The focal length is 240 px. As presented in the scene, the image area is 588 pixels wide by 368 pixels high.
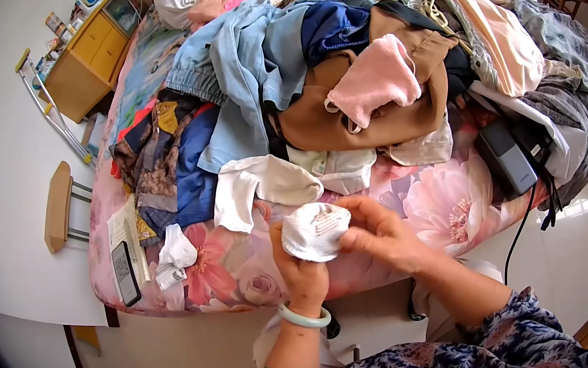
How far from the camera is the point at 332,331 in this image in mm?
733

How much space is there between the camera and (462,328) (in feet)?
0.828

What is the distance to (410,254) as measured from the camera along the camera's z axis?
250 millimetres

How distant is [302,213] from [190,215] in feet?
0.928

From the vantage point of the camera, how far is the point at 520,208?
0.898ft

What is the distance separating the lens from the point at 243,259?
1.304 feet

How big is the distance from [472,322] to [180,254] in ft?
1.637

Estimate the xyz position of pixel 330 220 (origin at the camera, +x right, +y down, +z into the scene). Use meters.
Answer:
(0.040, 0.040, 0.262)

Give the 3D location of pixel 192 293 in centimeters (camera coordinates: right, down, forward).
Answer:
(-20.2, 21.8, 41.5)

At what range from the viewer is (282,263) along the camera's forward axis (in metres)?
0.293

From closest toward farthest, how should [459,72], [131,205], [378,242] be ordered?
[378,242]
[459,72]
[131,205]

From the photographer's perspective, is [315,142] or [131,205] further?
[131,205]

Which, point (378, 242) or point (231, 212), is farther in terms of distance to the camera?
point (231, 212)

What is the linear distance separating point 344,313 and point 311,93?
0.749 meters

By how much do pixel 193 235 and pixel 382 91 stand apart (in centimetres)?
42.7

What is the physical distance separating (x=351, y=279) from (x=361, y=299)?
1.662 ft

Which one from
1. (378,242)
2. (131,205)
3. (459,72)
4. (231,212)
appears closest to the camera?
(378,242)

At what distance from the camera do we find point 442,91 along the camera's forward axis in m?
0.287

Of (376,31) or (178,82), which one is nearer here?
(376,31)

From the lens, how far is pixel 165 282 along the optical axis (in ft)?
1.355

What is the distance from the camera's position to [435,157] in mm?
340

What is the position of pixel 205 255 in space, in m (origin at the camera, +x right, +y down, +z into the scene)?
(-0.169, 0.137, 0.426)

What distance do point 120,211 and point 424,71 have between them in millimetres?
790
